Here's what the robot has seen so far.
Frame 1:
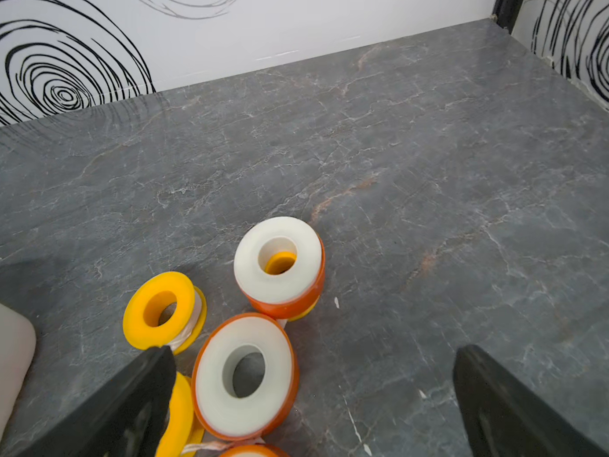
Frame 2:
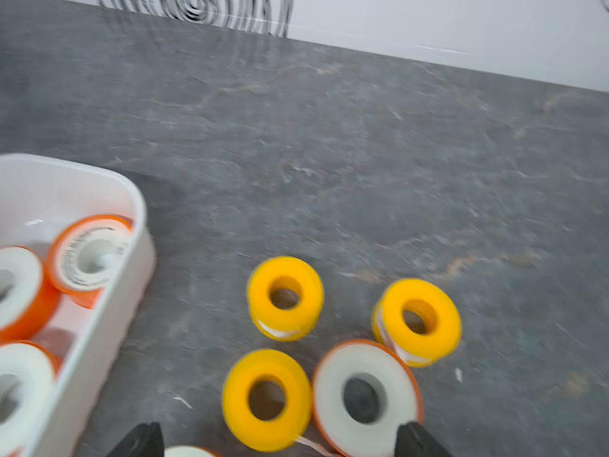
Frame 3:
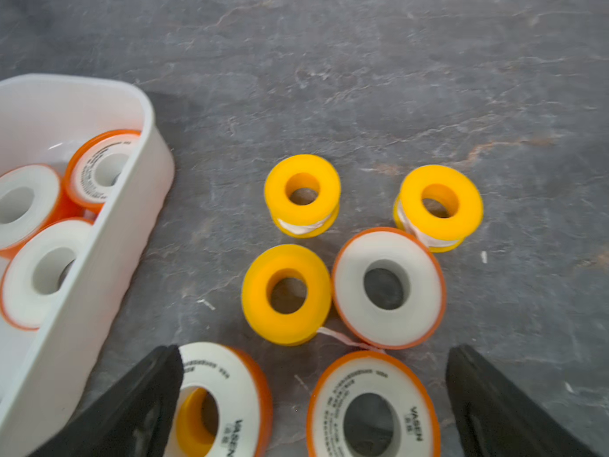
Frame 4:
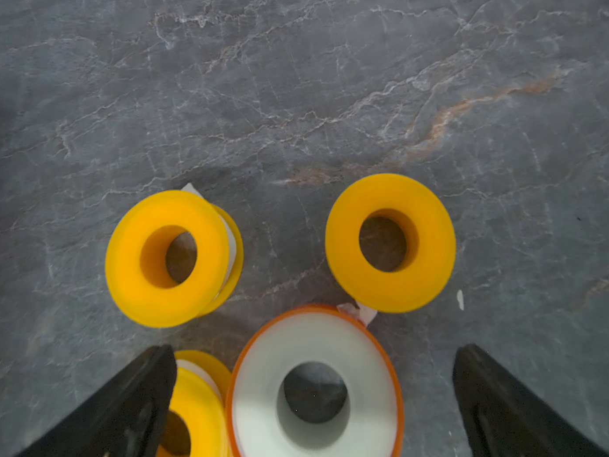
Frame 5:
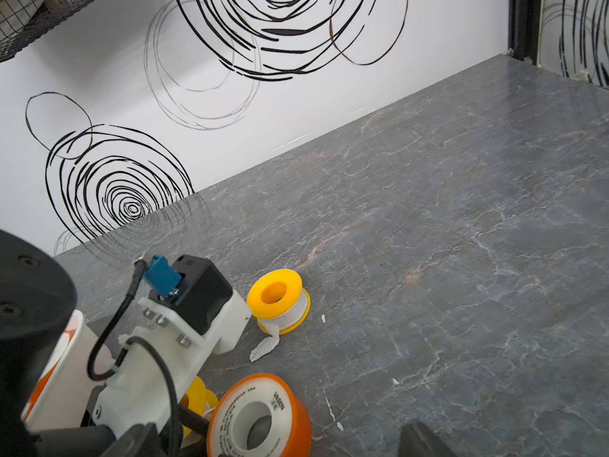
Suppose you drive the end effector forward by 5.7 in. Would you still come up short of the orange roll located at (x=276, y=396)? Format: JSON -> {"result": false}
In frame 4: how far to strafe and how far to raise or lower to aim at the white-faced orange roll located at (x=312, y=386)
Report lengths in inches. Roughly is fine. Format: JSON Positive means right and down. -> {"right_in": 0, "down_in": 2}
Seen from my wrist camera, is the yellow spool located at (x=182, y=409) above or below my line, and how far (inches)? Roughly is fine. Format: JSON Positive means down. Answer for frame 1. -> {"down_in": 5}
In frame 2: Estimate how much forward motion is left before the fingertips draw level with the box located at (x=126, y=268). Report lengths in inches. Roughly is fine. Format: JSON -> {"result_in": 5}
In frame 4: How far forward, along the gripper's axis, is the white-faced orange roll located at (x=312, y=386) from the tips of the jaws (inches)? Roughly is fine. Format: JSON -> {"result_in": 1}
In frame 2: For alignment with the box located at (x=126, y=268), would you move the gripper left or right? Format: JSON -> {"result": "left"}
